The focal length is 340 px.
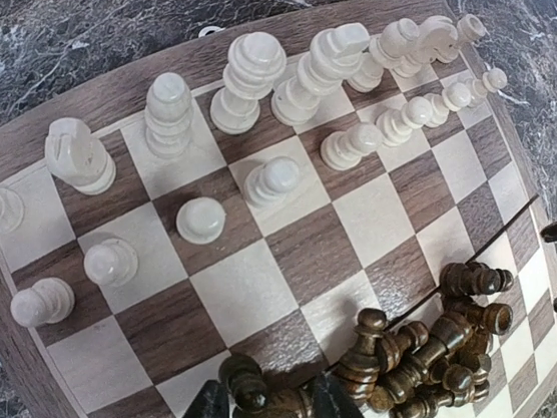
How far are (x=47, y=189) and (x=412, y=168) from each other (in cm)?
15.0

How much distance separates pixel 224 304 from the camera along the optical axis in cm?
11.8

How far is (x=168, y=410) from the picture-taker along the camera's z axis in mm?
107

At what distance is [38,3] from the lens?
0.426ft

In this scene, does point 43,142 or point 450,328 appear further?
point 450,328

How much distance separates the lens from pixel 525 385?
0.529 ft

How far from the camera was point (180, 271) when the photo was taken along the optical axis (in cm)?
11.5

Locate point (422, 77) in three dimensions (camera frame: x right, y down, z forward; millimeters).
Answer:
(74, -67, 157)

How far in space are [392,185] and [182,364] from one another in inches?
4.34

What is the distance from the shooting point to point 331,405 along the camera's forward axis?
0.235 feet

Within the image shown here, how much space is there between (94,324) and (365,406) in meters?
0.114

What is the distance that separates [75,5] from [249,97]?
12.8 cm

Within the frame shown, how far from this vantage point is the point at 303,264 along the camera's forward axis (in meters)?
0.128

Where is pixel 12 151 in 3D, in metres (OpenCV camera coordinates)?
(-0.100, -0.022, 0.101)

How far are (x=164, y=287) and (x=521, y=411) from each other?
9.11 inches

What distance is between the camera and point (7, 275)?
9.6cm

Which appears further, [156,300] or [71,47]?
[71,47]

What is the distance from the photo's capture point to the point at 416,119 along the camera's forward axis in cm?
12.3

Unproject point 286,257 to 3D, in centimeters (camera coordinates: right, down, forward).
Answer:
(0.3, 1.8, 12.6)

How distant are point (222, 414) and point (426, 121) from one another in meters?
0.124

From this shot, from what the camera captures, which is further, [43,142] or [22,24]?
[22,24]
